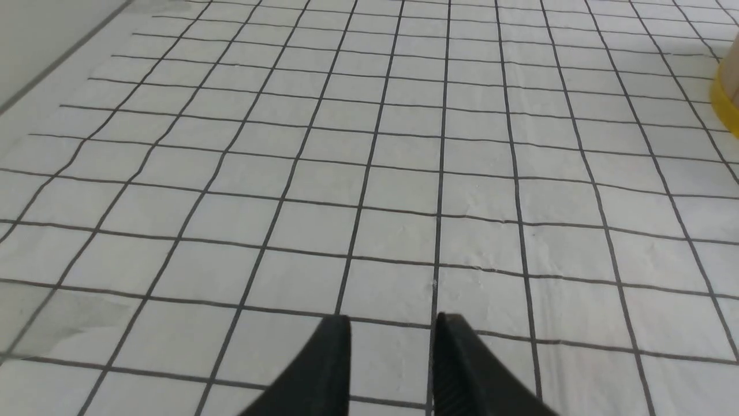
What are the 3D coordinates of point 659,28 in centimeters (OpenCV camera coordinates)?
(27.5, -17.9, 50.3)

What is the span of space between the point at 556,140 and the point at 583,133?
0.023 m

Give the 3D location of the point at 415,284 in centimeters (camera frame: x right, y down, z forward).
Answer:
(2.2, 3.7, 27.3)

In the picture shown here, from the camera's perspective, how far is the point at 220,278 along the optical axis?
0.273 meters

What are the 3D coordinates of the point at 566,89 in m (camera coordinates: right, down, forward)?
(0.154, -0.099, 0.417)

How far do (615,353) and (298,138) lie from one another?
235 mm

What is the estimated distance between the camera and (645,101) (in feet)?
1.330

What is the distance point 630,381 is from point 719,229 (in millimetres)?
130

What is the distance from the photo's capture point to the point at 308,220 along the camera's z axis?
306 millimetres

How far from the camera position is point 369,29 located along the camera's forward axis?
0.491 m

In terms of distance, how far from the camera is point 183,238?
0.294 m

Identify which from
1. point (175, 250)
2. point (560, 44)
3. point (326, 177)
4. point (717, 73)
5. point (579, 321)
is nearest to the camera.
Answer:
point (579, 321)

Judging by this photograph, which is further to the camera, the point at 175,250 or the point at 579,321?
the point at 175,250

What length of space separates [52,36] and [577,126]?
1.435 ft

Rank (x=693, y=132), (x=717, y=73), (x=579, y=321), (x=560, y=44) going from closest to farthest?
(x=579, y=321)
(x=693, y=132)
(x=717, y=73)
(x=560, y=44)

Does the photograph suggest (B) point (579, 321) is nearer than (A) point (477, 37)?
Yes

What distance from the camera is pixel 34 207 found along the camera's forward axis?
30.9cm

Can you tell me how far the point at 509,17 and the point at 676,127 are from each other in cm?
20.7

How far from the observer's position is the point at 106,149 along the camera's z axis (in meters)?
0.350

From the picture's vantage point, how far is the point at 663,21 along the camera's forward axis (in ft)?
1.686

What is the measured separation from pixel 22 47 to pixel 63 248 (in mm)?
232

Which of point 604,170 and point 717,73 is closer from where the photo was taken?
point 604,170

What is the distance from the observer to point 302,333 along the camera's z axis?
0.823ft
